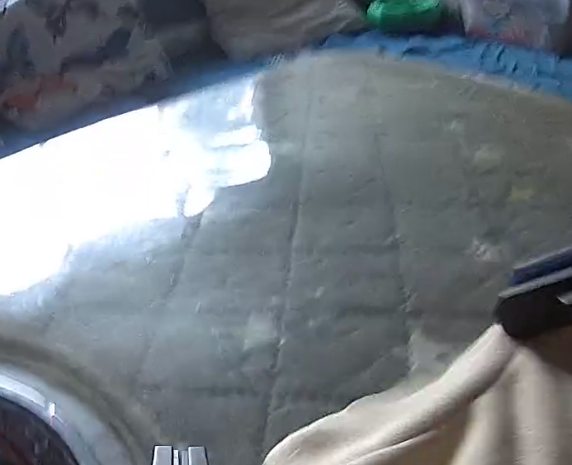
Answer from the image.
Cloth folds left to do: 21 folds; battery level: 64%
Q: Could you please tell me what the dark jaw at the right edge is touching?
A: The dark jaw is touching the beige cloth.
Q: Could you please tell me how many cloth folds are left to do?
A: There are 21 folds left to do.
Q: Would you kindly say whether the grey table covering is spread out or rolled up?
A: Spread out flat
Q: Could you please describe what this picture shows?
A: A shiny grey covering with a grid of lines lies over a table, with beige cloth by a dark gripper jaw at the lower right, part of a round shiny-rimmed object at the lower left, and blue fabric and a green plastic item in the background.
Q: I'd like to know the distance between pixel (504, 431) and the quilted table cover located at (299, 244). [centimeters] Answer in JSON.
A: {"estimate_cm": 17.0}
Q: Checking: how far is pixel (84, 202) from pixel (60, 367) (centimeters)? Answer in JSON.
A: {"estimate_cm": 16.9}
